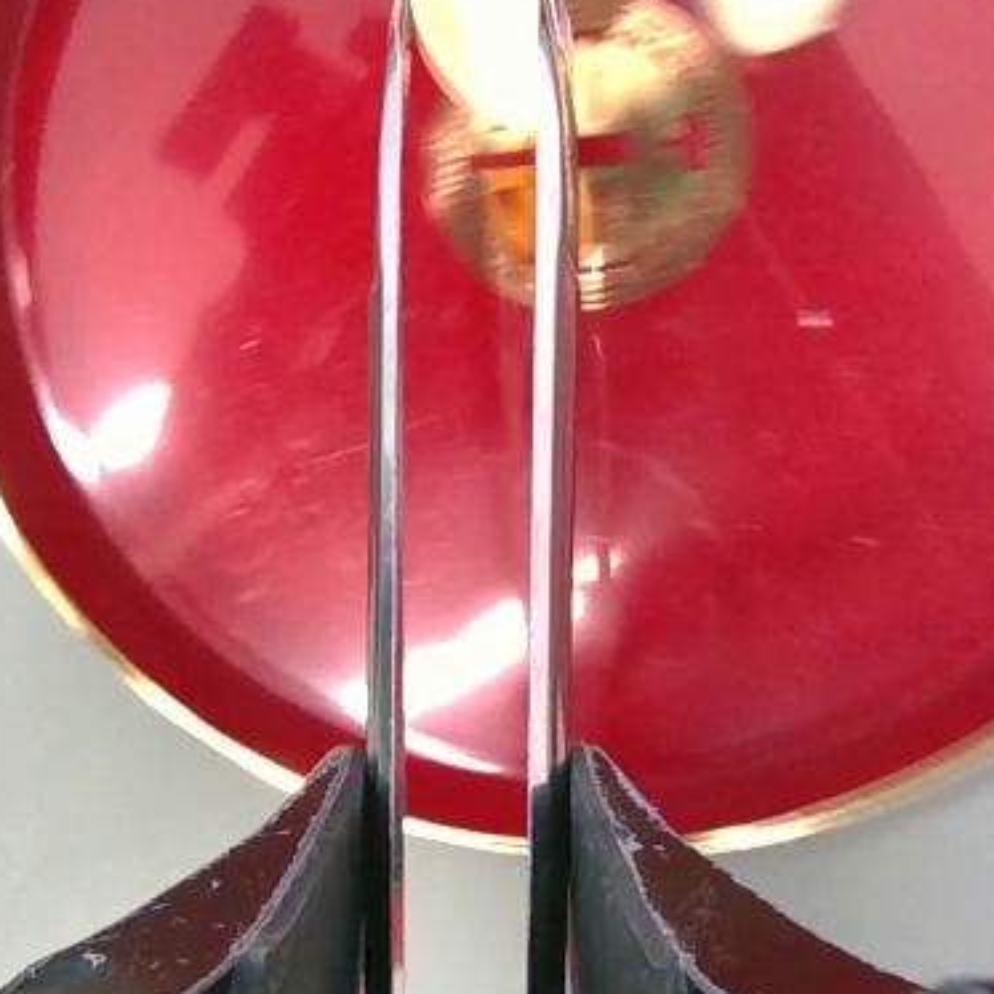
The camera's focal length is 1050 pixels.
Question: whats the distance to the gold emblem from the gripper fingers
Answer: 0.163 m.

